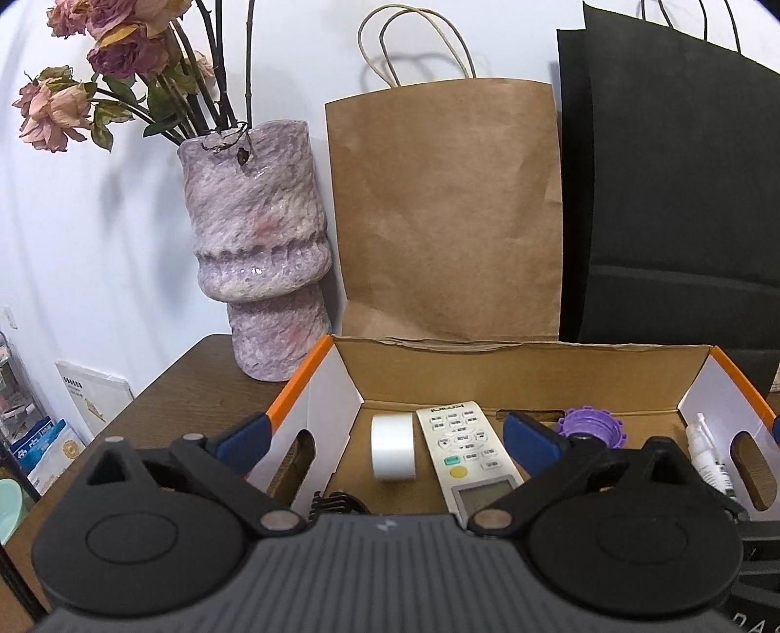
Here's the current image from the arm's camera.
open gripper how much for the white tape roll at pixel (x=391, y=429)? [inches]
1.0

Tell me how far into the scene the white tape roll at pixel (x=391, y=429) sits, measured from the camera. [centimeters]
21.9

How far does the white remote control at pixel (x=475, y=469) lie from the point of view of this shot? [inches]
7.9

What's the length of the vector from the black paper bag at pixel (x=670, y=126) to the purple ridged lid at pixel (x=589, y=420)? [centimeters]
23.0

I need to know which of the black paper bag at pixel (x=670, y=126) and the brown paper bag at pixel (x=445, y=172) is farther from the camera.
brown paper bag

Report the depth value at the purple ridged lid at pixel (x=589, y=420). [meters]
0.233

